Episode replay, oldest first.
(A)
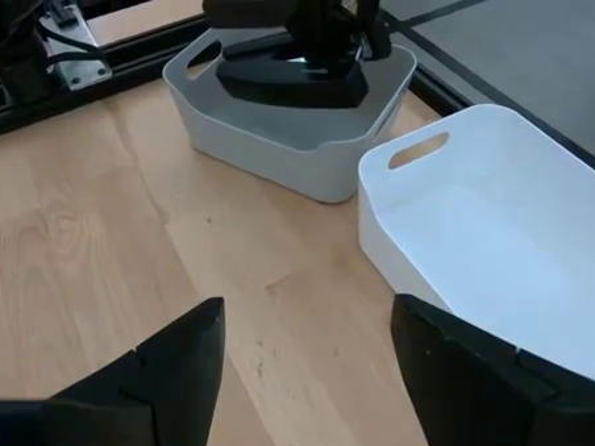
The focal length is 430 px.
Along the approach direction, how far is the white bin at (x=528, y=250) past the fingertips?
8.6 in
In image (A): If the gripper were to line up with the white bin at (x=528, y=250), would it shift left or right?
right
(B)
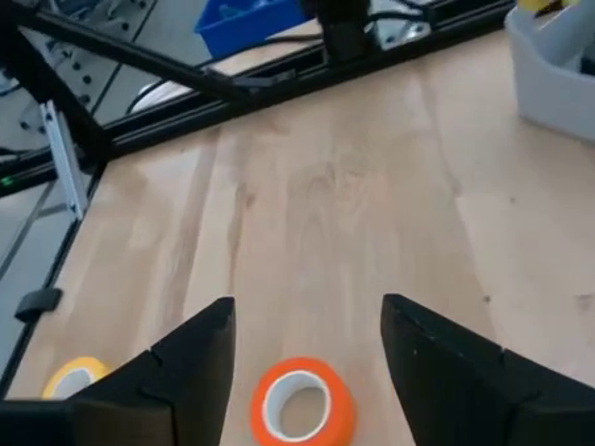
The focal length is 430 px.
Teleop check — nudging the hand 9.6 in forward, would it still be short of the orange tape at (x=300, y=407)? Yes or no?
no
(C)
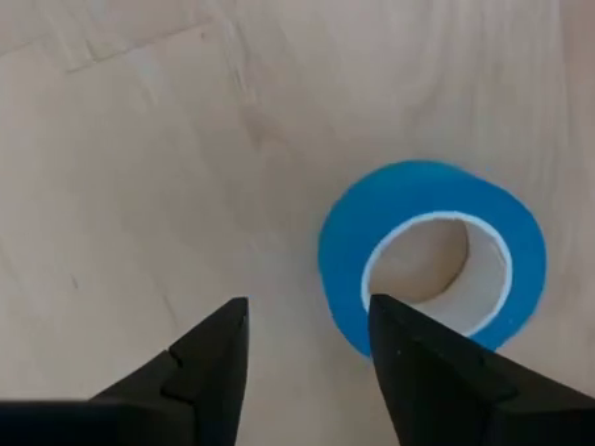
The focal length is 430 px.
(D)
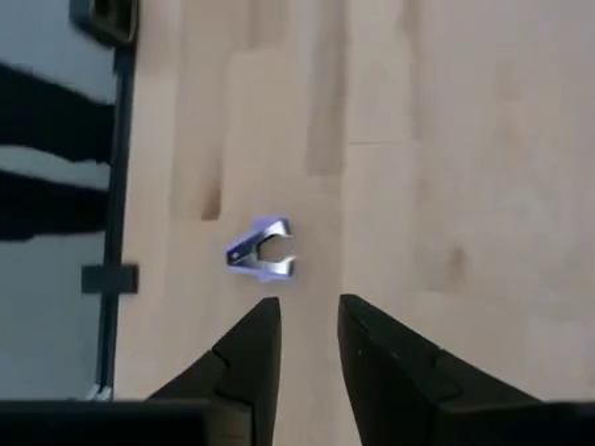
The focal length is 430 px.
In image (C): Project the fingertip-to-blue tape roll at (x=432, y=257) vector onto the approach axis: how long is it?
1.4 in
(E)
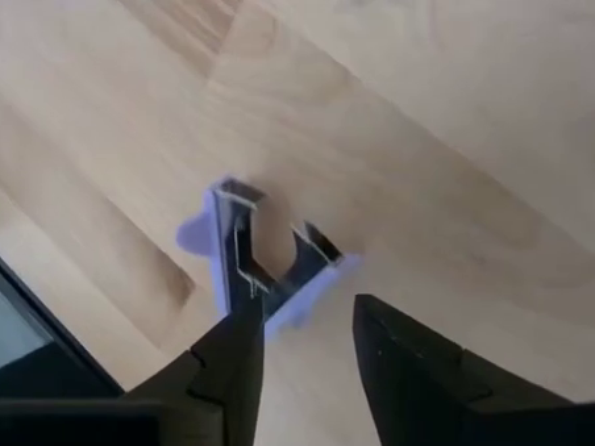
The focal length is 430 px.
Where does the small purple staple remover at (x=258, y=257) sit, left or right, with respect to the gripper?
left
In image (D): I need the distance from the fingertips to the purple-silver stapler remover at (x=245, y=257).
7.8 in
